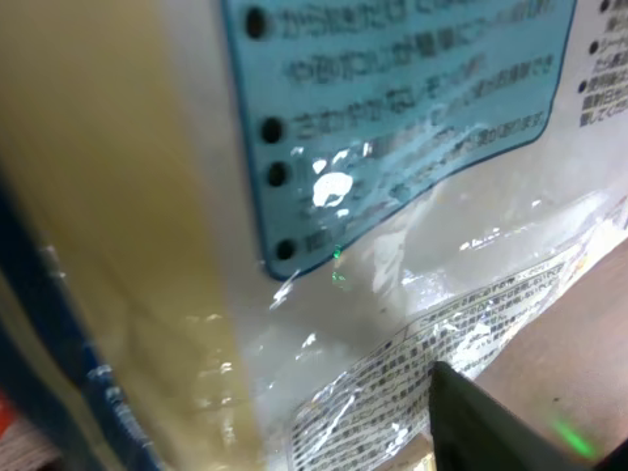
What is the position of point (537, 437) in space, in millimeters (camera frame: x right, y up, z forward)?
(33, -30, 62)

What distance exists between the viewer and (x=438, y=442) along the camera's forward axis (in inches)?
3.43

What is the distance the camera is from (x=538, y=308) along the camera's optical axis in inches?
7.77

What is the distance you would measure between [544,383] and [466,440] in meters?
0.205

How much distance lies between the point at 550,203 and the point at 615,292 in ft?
0.361

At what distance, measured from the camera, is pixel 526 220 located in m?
0.165

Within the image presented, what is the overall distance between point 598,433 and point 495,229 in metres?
0.302

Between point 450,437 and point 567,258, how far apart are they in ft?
0.462

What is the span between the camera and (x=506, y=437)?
0.205 feet

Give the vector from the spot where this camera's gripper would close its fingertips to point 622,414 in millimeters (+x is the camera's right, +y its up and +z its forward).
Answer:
(261, -117, 260)

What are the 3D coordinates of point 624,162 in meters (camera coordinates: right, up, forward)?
(0.132, 0.031, 0.179)

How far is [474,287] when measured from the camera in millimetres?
165

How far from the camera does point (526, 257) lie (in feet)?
0.572

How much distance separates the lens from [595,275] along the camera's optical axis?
21.1 centimetres

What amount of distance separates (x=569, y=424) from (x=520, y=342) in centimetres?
15.0

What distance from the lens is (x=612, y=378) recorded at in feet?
0.984

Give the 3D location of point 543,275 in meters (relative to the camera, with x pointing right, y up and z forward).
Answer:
(0.101, -0.017, 0.186)

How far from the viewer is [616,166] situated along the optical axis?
0.176 metres

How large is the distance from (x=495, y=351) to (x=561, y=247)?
0.055 m
